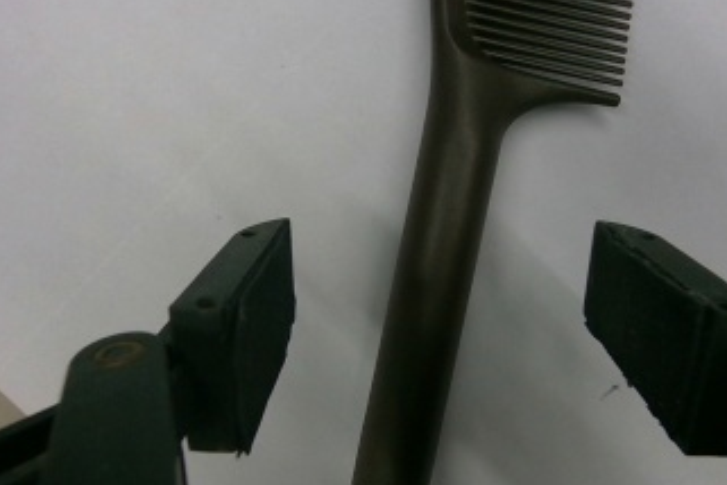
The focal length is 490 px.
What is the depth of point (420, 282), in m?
0.117
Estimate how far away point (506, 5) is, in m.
0.115
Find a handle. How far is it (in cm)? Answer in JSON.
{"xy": [467, 123], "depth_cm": 11.5}
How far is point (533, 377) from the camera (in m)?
0.131
